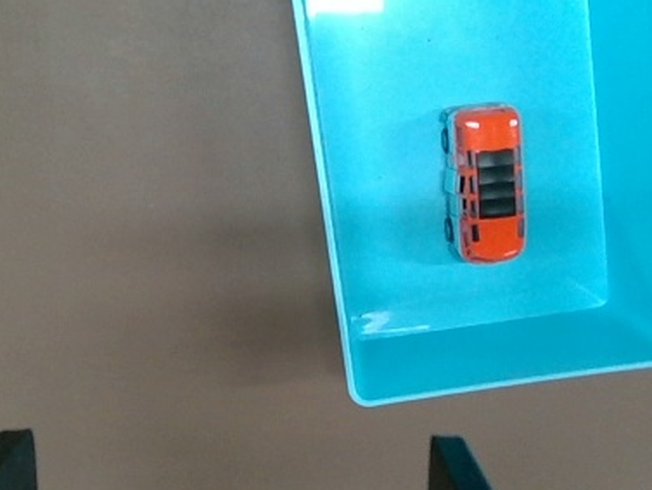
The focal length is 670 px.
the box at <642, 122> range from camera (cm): 48.2
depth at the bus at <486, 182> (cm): 49.4
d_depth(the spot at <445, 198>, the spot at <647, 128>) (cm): 7.7
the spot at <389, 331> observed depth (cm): 57.6
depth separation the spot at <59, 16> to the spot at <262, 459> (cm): 8.5
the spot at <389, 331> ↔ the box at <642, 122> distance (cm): 25.1
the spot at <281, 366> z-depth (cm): 58.0
